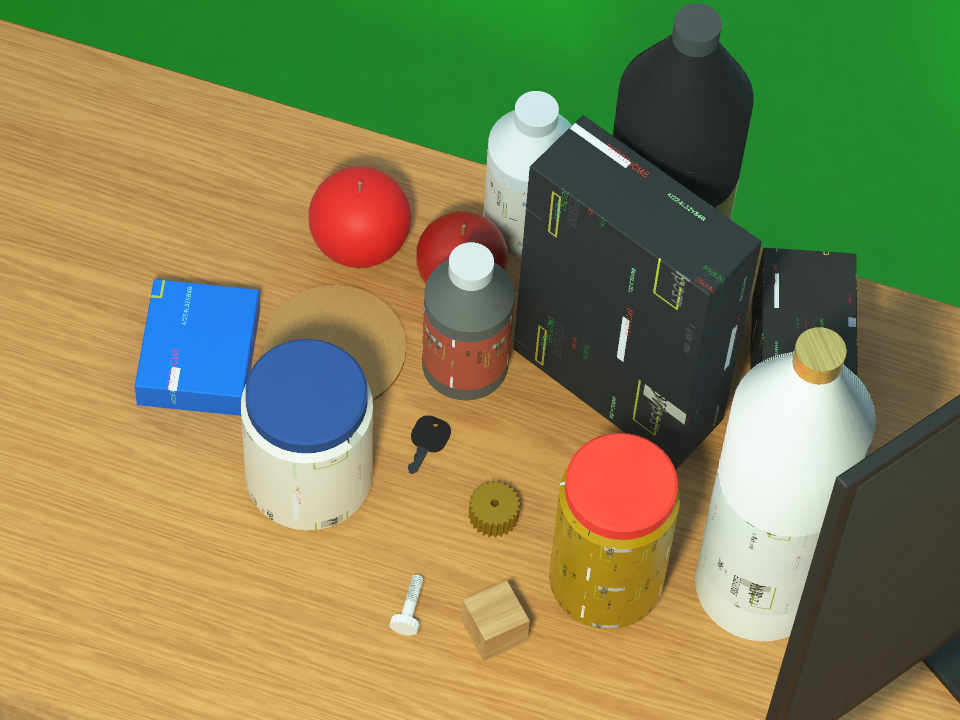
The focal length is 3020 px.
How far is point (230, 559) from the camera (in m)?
2.035
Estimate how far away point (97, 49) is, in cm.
224.3
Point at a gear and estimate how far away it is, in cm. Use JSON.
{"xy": [494, 509], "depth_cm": 204.1}
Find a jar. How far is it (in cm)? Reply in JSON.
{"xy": [614, 530], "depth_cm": 189.6}
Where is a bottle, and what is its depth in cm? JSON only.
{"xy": [779, 483], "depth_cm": 183.0}
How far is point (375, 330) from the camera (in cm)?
212.5
